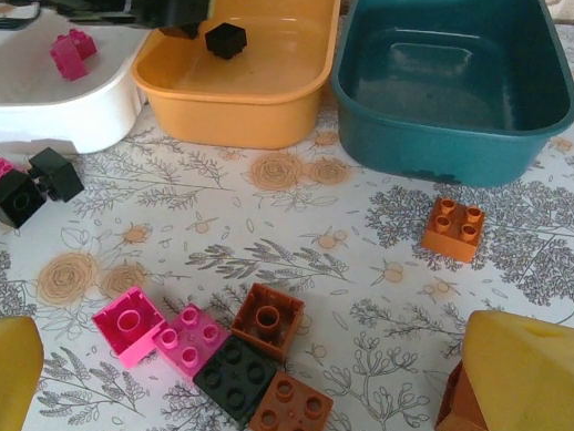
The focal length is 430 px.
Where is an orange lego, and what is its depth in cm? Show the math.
Pixel: (452, 228)
Opposite edges: (445, 256), (463, 205)
Size in pixels = √((463 - 445)² + (256 - 205)²) = 54 px
Physical size ≈ 3.6 cm
Depth = focal length · physical size / size in pixels = 430 · 3.6 / 54 = 28.7 cm
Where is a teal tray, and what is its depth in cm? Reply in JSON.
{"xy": [443, 129], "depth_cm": 27.4}
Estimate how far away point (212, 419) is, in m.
0.227
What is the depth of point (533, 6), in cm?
38.2
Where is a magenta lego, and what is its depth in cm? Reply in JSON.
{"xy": [72, 53], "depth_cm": 45.3}
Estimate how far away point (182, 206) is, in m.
0.331
